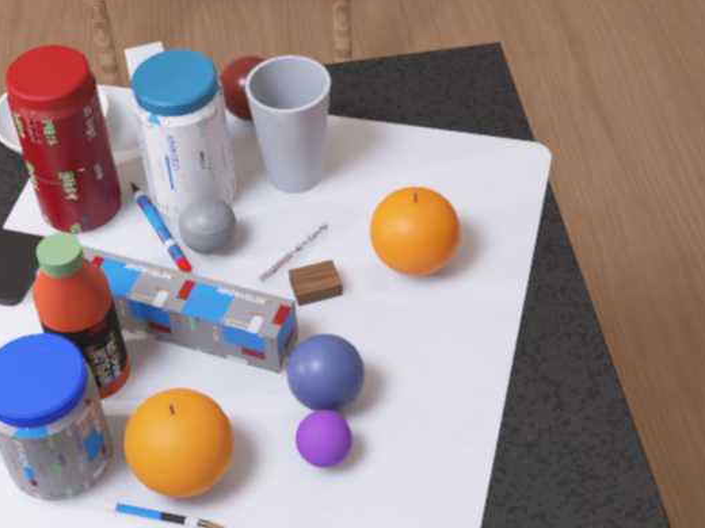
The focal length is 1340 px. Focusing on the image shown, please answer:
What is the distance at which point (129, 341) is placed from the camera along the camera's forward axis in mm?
1023

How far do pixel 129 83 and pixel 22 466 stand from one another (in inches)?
59.66

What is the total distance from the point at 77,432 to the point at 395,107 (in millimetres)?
451

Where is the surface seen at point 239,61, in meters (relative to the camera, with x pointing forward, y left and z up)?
(1.150, 0.098, 0.175)

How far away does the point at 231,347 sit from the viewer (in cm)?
99.3

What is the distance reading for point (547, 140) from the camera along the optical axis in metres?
2.20

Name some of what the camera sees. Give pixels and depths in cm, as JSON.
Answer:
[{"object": "ball", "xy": [326, 372], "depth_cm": 93.4}, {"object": "jar", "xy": [64, 138], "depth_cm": 101.3}, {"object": "block", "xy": [315, 282], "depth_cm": 103.8}]

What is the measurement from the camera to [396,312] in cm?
103.4

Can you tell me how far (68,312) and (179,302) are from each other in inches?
4.02

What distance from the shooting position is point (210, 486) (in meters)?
0.91

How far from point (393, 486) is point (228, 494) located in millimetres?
115

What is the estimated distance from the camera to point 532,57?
7.677 ft

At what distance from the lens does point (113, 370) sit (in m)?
0.97

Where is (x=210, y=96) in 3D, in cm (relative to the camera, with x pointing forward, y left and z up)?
(102.1, 10.9, 12.8)

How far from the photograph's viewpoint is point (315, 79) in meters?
1.08
